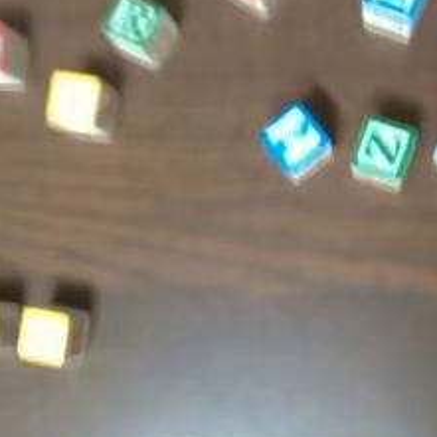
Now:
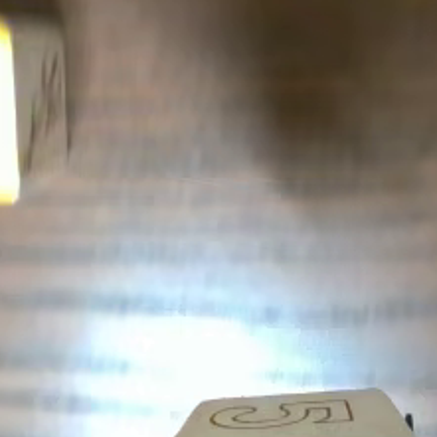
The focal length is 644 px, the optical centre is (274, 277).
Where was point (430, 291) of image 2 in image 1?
[239, 197]
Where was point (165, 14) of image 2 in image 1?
[155, 91]
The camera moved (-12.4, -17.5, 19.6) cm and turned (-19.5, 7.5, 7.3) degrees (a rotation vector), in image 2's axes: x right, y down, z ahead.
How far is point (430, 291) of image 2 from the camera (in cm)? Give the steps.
In image 1: (239, 197)
Lens distortion: small
Corrected for the turn = (239, 197) rotated by (19.5, -7.5, -7.3) degrees = (118, -37)
Parallax in y = -37 - 291 = -328 px
Pixels from centre = -37 - 277 = -314 px
Depth = (focal length × move down - pixels from centre × move ahead) / parallax = (644 × (-17.5) - (-314) × 19.6) / (-328) = (-11270 - (-6154.4)) / (-328) = -5115.6 / (-328) = 15.6 cm
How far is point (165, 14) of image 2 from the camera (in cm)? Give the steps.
In image 1: (155, 91)
Lens distortion: small
Corrected for the turn = (155, 91) rotated by (19.5, -7.5, -7.3) degrees = (-10, -170)
Parallax in y = -170 - 14 = -184 px
Pixels from centre = -170 - 277 = -447 px
Depth = (focal length × move down - pixels from centre × move ahead) / parallax = (644 × (-17.5) - (-447) × 19.6) / (-184) = (-11270 - (-8761.2)) / (-184) = -2508.8 / (-184) = 13.6 cm
